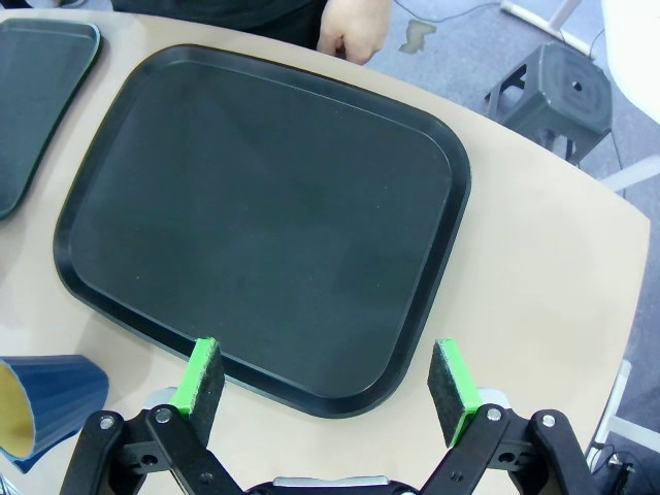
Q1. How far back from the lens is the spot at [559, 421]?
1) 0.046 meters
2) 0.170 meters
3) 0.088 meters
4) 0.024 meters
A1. 3) 0.088 meters

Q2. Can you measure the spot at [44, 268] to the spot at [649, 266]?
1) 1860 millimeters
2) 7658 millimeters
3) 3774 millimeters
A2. 1) 1860 millimeters

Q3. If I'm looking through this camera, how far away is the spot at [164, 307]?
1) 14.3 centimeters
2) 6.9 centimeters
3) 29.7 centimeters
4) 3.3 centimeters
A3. 3) 29.7 centimeters

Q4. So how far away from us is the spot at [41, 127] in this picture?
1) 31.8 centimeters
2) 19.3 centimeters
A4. 1) 31.8 centimeters

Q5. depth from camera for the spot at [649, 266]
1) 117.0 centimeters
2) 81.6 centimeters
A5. 1) 117.0 centimeters

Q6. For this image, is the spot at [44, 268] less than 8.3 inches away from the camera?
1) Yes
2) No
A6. 2) No

